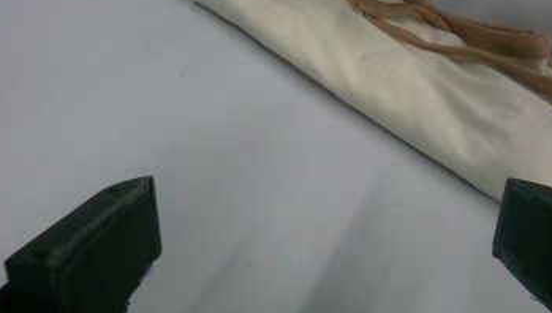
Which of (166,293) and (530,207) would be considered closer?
(530,207)

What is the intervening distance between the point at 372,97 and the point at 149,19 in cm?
13.6

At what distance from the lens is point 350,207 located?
0.152 m

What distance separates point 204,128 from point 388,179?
9.1 cm

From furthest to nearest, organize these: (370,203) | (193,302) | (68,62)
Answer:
(68,62)
(370,203)
(193,302)

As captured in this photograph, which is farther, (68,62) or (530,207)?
(68,62)

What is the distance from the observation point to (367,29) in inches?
7.98

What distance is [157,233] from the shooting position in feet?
0.279

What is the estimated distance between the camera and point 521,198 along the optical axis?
77 mm

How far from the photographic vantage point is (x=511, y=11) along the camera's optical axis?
0.275m

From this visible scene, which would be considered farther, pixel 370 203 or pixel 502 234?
pixel 370 203

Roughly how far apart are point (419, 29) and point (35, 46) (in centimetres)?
21.2

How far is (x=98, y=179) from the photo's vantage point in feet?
0.476

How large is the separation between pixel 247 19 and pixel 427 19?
11.1 centimetres

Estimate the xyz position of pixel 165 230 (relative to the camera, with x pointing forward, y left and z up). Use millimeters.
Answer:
(136, 43, -29)

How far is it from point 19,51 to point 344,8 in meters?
0.178

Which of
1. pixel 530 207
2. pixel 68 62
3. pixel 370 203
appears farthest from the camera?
pixel 68 62

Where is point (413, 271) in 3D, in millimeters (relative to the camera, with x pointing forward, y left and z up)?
(139, -58, -48)

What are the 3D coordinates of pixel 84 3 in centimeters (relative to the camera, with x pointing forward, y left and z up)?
(20.6, 11.0, 8.8)

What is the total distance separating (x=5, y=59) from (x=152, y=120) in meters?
0.080

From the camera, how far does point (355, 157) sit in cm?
16.8

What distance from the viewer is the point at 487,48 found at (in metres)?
0.198

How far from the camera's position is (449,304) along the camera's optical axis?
0.437 feet
